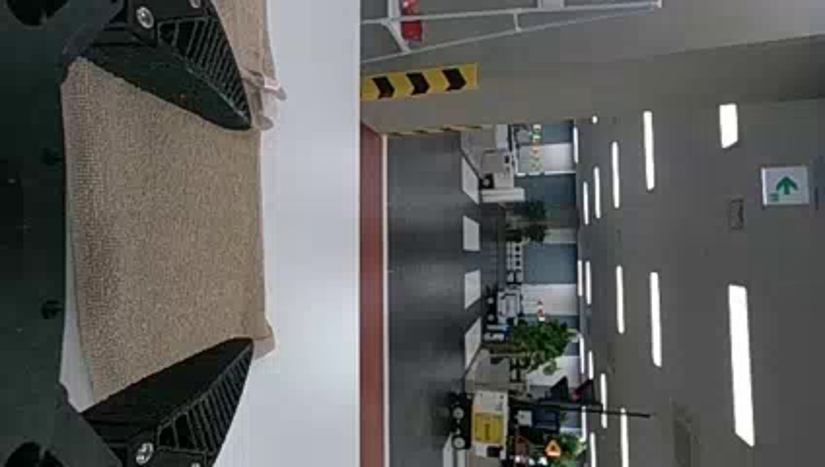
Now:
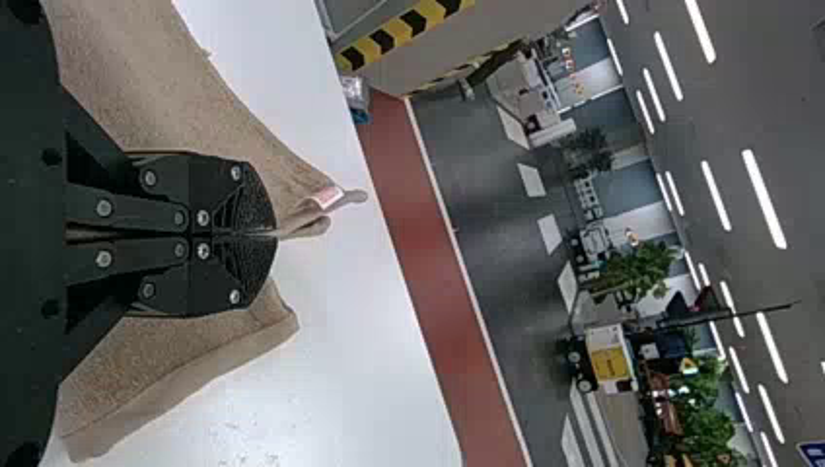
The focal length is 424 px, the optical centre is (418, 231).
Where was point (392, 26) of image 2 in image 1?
[396, 78]
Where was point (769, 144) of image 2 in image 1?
[674, 276]
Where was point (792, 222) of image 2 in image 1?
[673, 349]
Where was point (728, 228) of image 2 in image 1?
[621, 331]
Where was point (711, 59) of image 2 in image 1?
[650, 186]
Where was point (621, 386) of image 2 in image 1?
[491, 451]
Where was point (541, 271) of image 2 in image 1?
[454, 322]
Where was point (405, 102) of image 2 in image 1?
[383, 138]
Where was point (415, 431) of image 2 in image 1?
out of view
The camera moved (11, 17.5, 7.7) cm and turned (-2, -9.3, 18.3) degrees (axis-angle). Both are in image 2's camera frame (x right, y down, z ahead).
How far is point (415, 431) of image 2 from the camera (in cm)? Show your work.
Same point in image 1: out of view, so can't triangulate
Depth ≈ 44.5 cm
